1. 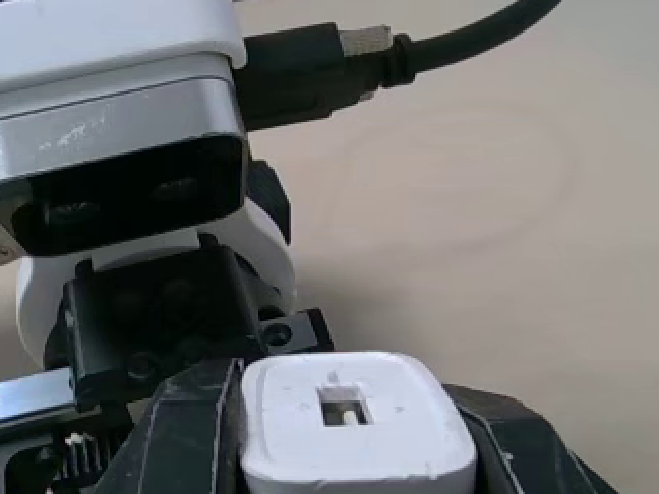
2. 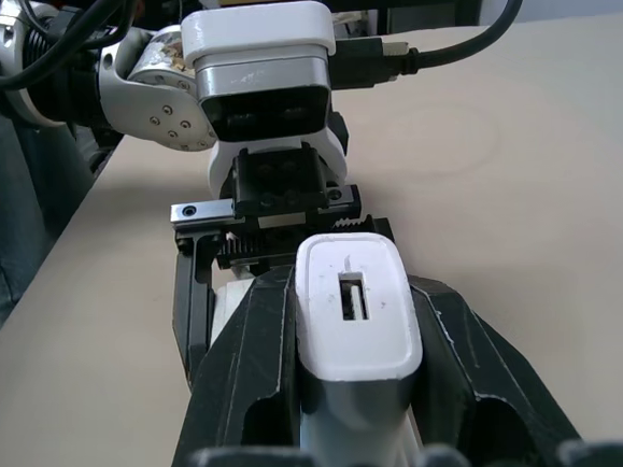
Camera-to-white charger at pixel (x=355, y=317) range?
7.8 centimetres
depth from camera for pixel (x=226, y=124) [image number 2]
14.0 centimetres
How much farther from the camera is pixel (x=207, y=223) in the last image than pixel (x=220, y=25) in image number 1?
4.5 centimetres
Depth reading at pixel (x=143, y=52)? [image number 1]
11.3 centimetres
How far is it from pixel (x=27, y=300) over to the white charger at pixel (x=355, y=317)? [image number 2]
20.3 centimetres
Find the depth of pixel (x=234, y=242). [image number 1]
17.7 centimetres
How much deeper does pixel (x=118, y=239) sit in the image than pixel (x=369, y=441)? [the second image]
17.3 centimetres
